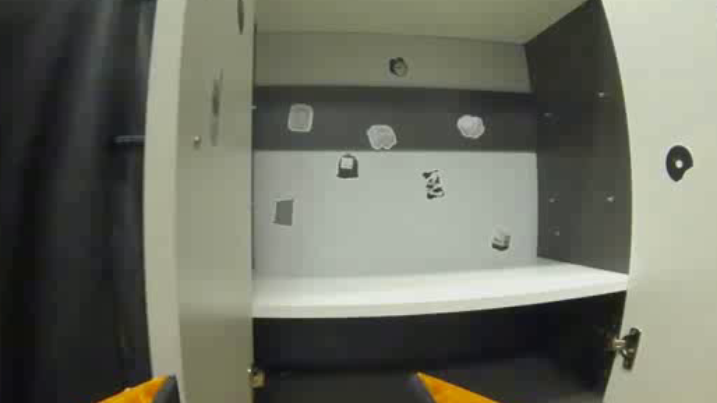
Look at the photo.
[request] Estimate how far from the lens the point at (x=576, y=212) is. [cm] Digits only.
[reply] 62.5
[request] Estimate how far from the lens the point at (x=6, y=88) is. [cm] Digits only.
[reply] 55.6
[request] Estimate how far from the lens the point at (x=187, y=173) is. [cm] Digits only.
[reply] 19.3
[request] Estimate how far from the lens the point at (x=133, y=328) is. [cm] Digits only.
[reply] 92.0
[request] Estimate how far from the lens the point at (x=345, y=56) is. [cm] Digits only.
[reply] 70.3
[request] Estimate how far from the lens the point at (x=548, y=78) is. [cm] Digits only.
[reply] 68.0
